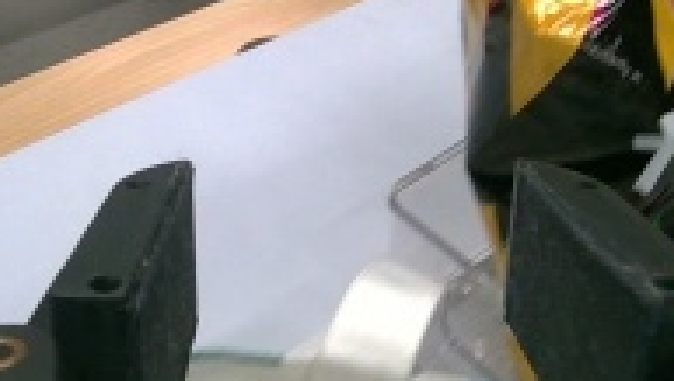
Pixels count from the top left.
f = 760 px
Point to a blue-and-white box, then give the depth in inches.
This image doesn't seem to have a blue-and-white box in it.
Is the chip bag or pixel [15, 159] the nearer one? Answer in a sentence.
For the chip bag versus pixel [15, 159], closer to the camera is the chip bag.
